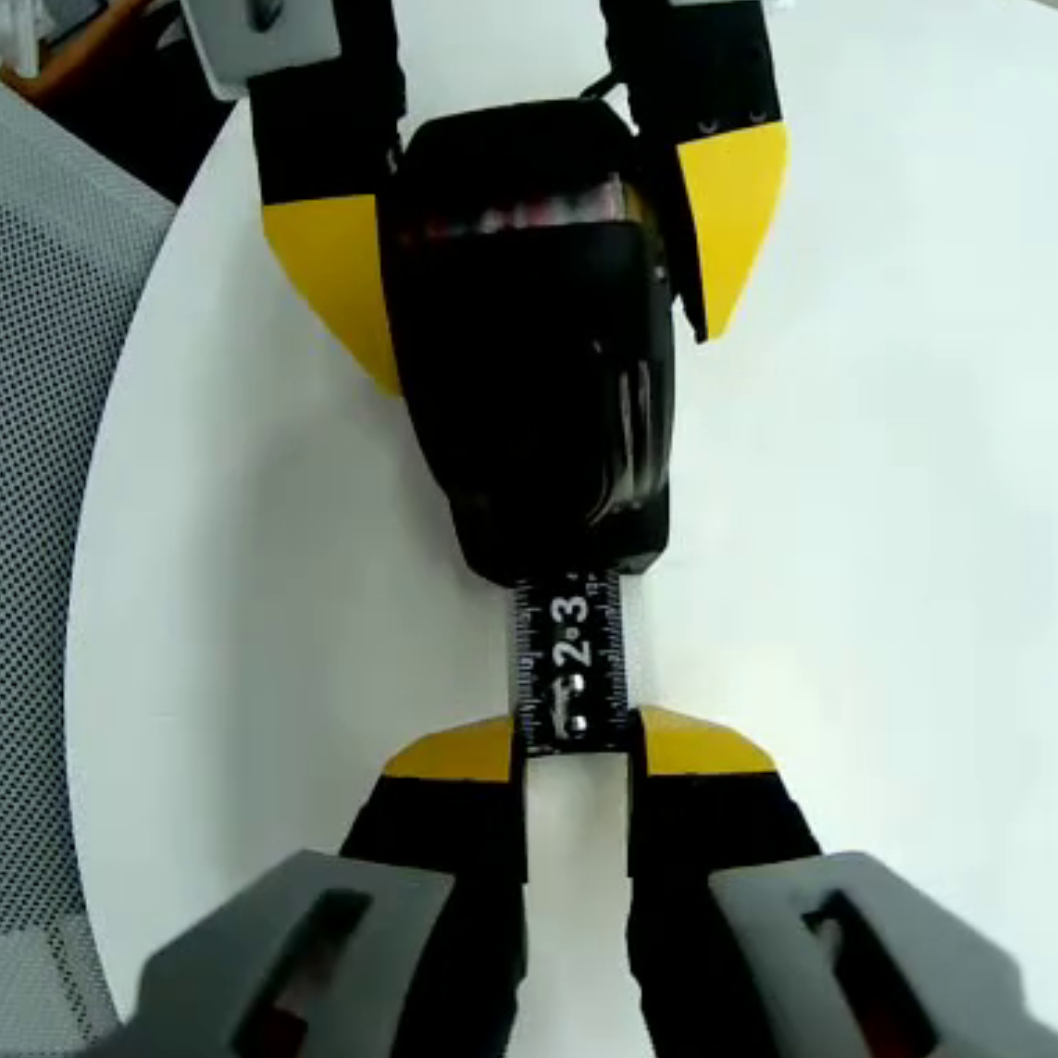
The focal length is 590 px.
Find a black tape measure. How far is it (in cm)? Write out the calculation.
Pixel: (570, 701)
Edges: (515, 663), (623, 663)
Size in the image = 623 − 515 = 108 px
Actual size ≈ 2.3 cm
Distance from the camera = focal length × actual size ÷ size in the image = 590 × 2.3 ÷ 108 = 12.6 cm
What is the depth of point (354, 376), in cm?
16.5
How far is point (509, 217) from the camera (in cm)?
7.7
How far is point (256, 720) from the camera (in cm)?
12.5
